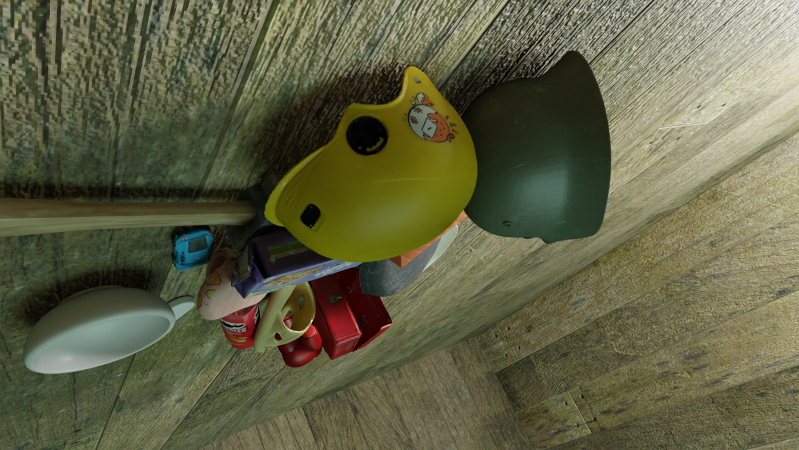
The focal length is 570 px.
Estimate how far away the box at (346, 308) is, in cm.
106.1
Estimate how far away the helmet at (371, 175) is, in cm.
62.7
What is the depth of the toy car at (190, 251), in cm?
72.6
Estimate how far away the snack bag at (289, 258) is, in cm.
72.3
